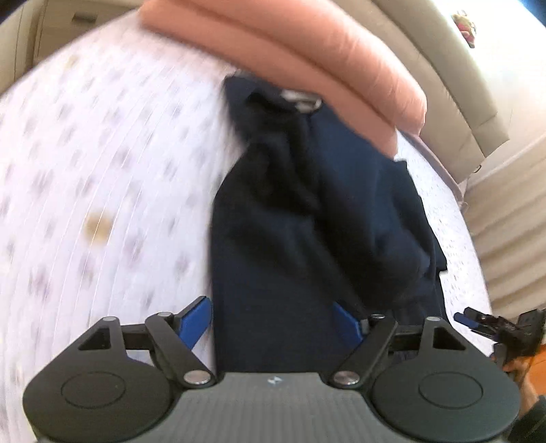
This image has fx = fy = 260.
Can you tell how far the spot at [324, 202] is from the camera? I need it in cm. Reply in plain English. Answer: From the viewpoint of this photo, the spot at [324, 202] is 24.9 centimetres away.
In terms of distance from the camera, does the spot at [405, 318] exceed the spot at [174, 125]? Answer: yes
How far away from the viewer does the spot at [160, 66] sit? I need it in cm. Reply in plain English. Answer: The spot at [160, 66] lies at roughly 23.7 centimetres from the camera.
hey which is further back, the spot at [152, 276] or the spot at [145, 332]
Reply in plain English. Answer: Of the spot at [152, 276] and the spot at [145, 332], the one farther from the camera is the spot at [152, 276].
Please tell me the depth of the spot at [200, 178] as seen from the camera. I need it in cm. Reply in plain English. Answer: The scene depth at the spot at [200, 178] is 20.9 centimetres.
